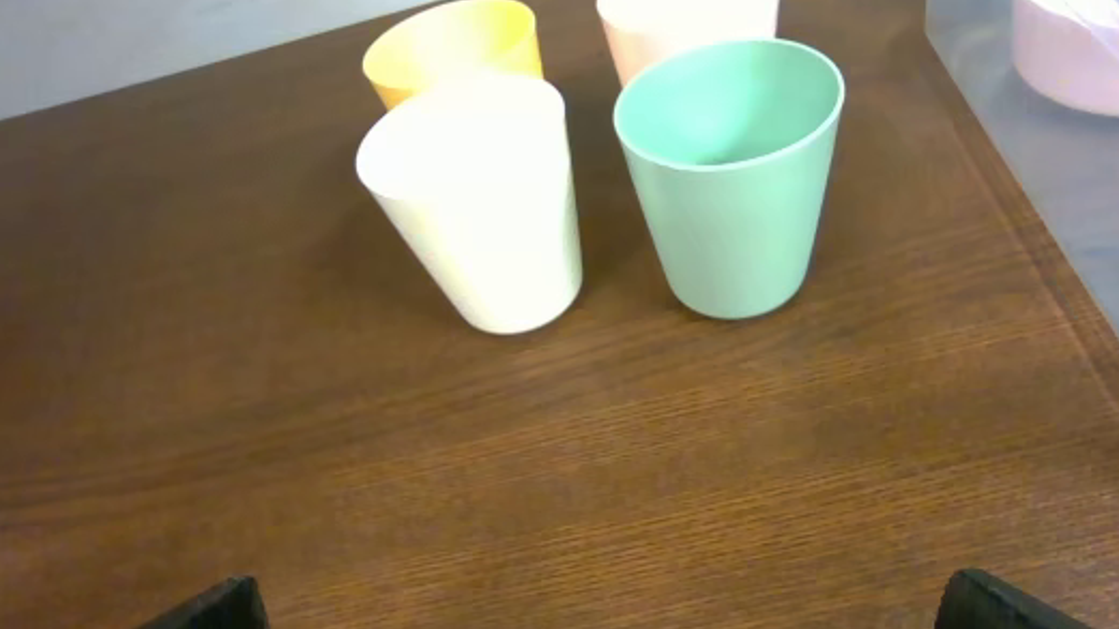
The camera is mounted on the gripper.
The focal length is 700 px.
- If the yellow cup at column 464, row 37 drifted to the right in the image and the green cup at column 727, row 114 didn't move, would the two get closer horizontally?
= yes
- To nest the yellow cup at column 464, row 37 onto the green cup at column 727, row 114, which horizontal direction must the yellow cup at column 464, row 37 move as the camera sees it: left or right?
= right
